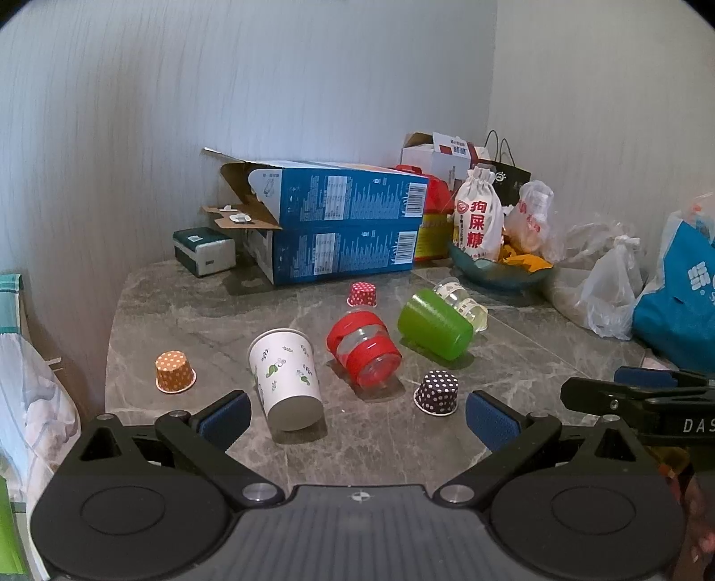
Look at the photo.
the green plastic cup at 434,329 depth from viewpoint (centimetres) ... 40.8
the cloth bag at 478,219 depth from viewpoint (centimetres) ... 59.9
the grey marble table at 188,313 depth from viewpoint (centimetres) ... 46.3
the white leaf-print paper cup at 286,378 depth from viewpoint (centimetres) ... 28.2
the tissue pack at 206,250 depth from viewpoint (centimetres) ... 56.6
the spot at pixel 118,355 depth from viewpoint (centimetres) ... 35.0
